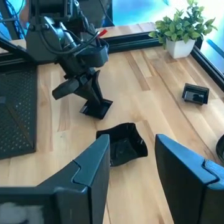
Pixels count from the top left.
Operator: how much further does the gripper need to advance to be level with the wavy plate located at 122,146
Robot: 0.278 m
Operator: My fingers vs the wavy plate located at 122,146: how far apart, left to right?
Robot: 0.002 m to the left
